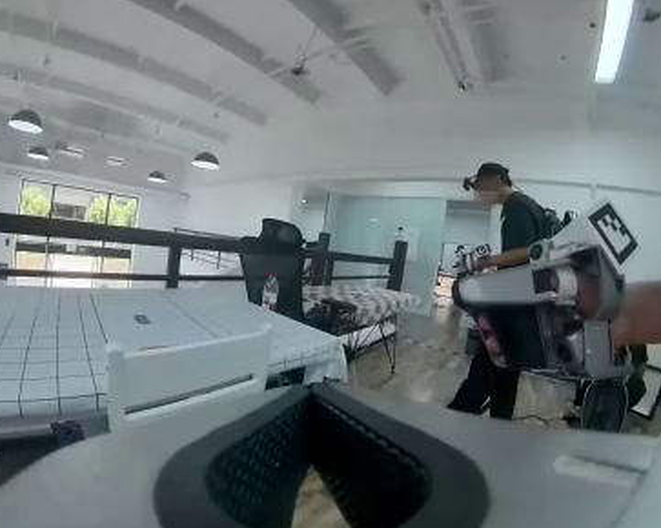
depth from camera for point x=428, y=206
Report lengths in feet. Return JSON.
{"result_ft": 14.3}

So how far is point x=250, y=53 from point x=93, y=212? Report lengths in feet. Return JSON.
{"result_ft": 15.0}

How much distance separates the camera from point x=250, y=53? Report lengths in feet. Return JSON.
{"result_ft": 10.6}

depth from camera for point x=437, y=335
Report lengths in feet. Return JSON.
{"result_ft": 12.8}

